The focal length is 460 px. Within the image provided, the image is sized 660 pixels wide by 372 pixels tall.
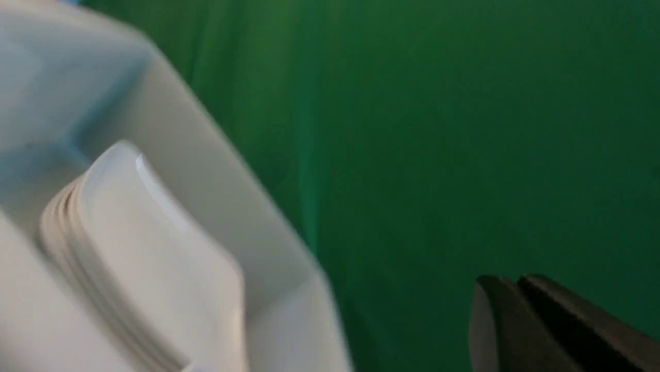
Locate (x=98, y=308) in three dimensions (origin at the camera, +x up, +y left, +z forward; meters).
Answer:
(-0.090, 0.179, 0.359)

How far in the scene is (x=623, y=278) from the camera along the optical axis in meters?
0.70

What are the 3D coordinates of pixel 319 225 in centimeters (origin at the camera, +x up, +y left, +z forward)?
(-4.8, 1.7, 66.3)

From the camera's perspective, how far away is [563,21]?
61.4 centimetres

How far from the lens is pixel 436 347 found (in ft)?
2.33

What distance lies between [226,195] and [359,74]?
239 millimetres

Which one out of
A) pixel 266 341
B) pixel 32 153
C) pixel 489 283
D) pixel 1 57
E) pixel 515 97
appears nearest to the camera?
pixel 489 283

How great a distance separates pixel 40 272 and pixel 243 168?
0.29 metres

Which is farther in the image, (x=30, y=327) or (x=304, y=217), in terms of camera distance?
(x=304, y=217)

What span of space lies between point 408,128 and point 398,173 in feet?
0.21

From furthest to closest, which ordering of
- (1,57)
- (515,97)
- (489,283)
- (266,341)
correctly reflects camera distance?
(515,97) → (266,341) → (1,57) → (489,283)

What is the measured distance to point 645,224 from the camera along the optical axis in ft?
2.25

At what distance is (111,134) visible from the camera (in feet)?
1.85

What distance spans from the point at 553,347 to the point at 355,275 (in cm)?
60.2

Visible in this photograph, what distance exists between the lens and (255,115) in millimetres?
627

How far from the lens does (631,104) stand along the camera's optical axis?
0.64 metres

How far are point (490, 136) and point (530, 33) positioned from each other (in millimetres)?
142

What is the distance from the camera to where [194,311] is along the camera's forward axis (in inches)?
18.06

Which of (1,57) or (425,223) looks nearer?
(1,57)

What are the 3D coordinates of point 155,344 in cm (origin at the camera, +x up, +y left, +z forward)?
(-12.3, 14.1, 37.5)

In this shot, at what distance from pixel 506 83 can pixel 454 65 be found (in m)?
0.08

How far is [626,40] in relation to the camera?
62.1 centimetres

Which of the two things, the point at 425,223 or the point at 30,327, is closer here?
the point at 30,327
